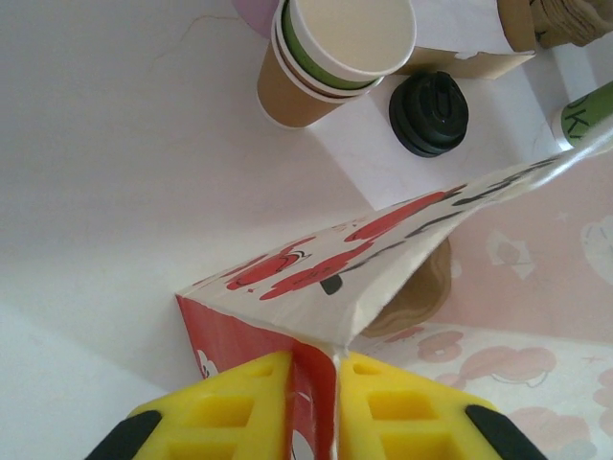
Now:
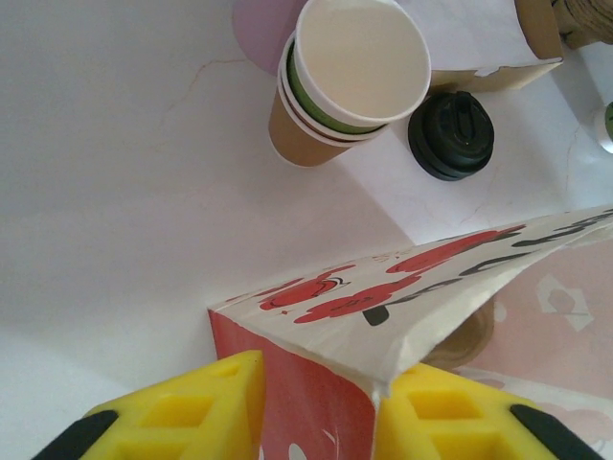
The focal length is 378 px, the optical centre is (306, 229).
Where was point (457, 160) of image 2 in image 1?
[433, 136]
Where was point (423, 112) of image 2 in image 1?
[405, 90]
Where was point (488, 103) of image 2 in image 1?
[465, 87]
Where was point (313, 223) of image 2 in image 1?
[294, 183]
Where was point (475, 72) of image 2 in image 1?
[455, 54]
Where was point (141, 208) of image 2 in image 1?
[125, 151]
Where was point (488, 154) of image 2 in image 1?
[462, 133]
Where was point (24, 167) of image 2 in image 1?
[5, 96]
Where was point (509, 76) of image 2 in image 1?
[485, 63]
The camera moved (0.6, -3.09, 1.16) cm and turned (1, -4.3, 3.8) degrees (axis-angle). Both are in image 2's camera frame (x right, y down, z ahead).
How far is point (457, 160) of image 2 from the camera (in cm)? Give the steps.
In image 1: (433, 136)
Lens distortion: small
Corrected for the turn = (433, 136) rotated by (-1, 4.3, -3.8) degrees = (458, 131)
Disparity in y = 131 − 160 = -29 px
Pixels from centre = 131 − 229 = -98 px
Depth = (focal length × move down − pixels from centre × move ahead) / disparity = (378 × (-3.09) − (-98) × 1.16) / (-29) = (-1168.02 − (-113.68)) / (-29) = -1054.34 / (-29) = 36.4 cm
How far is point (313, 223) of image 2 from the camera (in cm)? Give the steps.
In image 1: (294, 183)
Lens distortion: small
Corrected for the turn = (294, 183) rotated by (-1, 4.3, -3.8) degrees = (320, 190)
Disparity in y = 190 − 223 = -33 px
Pixels from centre = 190 − 229 = -39 px
Depth = (focal length × move down − pixels from centre × move ahead) / disparity = (378 × (-3.09) − (-39) × 1.16) / (-33) = (-1168.02 − (-45.24)) / (-33) = -1122.78 / (-33) = 34.0 cm
